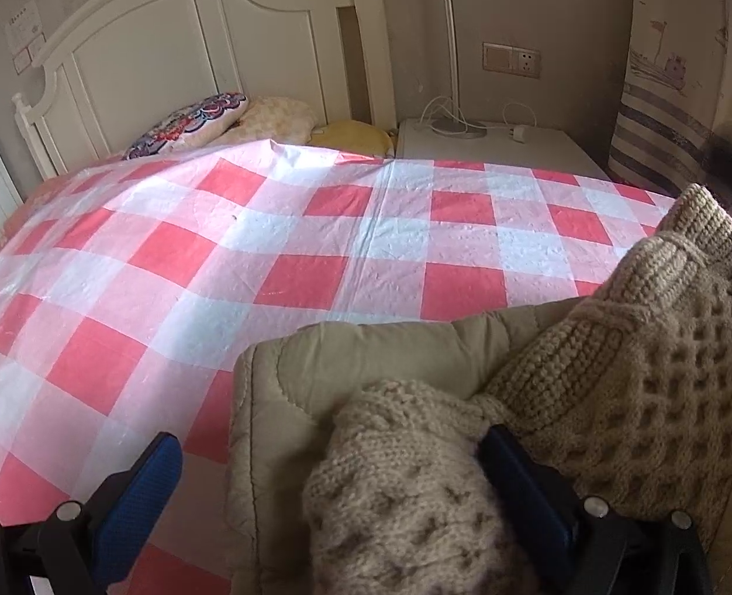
(1) What is the depth value of point (33, 201)?
A. 250 cm B. 94 cm C. 58 cm D. 153 cm
Solution: B. 94 cm
(2) What is the depth value of point (458, 316)?
A. 12 cm B. 22 cm
Solution: B. 22 cm
(3) What is the depth value of point (274, 76)?
A. 87 cm B. 189 cm
Solution: A. 87 cm
(4) What is the depth value of point (610, 165)?
A. 9 cm B. 35 cm C. 69 cm D. 17 cm
Solution: C. 69 cm
